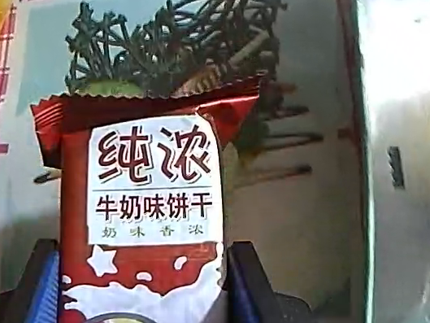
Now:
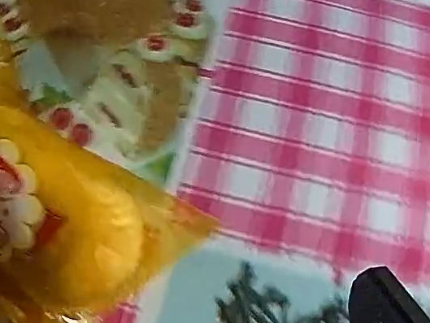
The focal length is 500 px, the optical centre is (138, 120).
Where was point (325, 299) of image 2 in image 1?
[158, 7]
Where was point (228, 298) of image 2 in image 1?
[73, 34]
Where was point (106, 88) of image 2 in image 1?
out of view
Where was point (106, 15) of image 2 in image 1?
out of view
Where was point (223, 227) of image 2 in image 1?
out of view
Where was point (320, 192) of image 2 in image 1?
out of view
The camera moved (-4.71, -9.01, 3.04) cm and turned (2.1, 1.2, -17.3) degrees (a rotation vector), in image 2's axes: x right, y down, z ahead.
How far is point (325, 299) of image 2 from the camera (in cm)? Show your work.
Same point in image 1: (158, 7)
Lens distortion: too large to triangulate
Depth by eye ≈ 14.9 cm
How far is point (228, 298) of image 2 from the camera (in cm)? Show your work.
Same point in image 1: (73, 34)
Lens distortion: too large to triangulate
Depth by eye ≈ 15.4 cm
